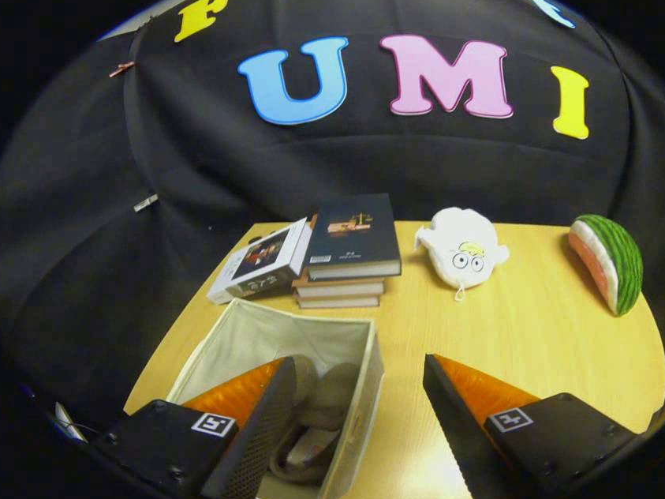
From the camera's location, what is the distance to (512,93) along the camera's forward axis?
44.6 cm

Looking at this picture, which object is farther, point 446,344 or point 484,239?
point 484,239

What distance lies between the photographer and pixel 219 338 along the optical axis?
294 millimetres

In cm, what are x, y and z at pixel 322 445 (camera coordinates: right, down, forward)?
(-2.6, 31.3, 26.1)

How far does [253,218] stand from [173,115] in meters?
0.536

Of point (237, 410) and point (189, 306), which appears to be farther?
point (189, 306)

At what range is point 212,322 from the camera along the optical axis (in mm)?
518

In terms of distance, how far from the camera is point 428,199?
2.357 ft

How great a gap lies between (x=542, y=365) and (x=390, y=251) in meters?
0.348

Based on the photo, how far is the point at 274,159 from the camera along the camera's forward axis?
72.2cm

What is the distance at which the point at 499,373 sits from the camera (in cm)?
29.2

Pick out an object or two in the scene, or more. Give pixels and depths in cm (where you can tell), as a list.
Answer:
- open box (356, 355)
- shoe (315, 431): 28.1 cm
- table (544, 336): 31.2 cm

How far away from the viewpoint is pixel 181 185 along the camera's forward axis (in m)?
0.794

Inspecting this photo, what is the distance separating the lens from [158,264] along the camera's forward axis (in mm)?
822

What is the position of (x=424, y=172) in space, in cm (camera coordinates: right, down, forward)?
(25.5, -25.3, 67.0)

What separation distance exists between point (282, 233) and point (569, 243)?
71.3 cm

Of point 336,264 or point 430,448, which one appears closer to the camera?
point 430,448

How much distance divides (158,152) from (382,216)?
0.828m
